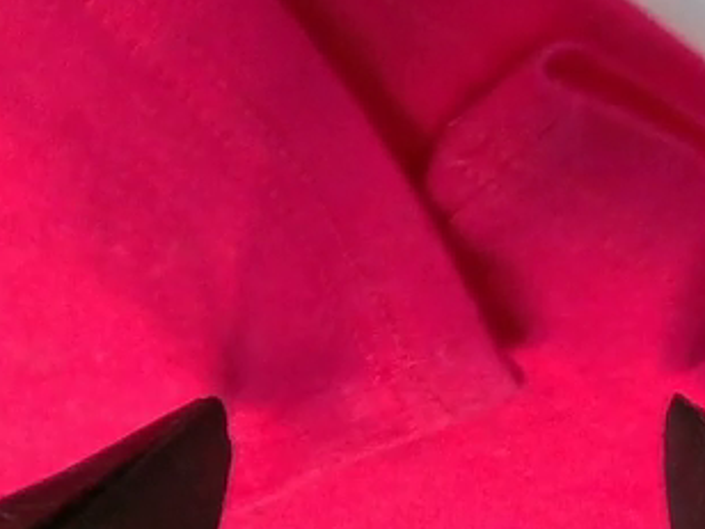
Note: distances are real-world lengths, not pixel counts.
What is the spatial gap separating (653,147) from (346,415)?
7.1cm

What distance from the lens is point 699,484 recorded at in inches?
4.64

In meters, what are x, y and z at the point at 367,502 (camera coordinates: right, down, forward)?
(0.003, 0.047, 0.178)

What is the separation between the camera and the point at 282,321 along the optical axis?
149 millimetres

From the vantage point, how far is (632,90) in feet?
0.382

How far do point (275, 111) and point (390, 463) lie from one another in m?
0.076

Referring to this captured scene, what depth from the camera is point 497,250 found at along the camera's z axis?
13.4 cm

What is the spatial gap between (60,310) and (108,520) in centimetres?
5.7

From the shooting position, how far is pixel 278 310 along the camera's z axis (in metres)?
0.148

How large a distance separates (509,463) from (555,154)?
0.232 ft

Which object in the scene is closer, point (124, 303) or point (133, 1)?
point (133, 1)

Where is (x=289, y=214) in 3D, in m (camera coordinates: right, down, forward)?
(-0.009, -0.007, 0.136)

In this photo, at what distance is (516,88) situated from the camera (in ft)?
0.384

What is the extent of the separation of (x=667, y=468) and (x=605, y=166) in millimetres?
51

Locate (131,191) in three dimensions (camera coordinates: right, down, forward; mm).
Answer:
(-32, -10, 137)

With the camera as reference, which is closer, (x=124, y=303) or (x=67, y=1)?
(x=67, y=1)

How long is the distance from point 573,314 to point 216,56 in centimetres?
6.6

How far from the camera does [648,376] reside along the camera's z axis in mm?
149

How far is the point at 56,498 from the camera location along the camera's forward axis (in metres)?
0.104

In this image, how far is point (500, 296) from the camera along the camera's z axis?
0.461 ft

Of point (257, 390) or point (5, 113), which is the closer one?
point (5, 113)
